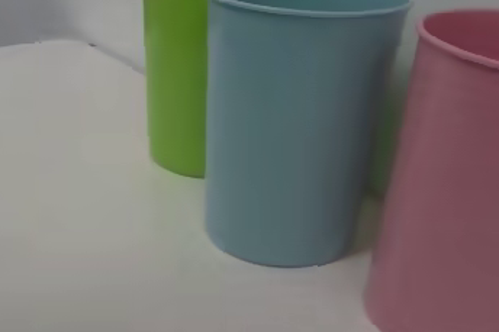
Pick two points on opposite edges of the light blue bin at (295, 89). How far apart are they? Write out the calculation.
Actual size ≈ 13.6 cm
Opposite edges: (208, 120), (374, 120)
Size in pixels = 374 − 208 = 166 px
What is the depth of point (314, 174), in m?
0.457
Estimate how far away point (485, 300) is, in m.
0.368
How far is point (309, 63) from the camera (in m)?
0.404
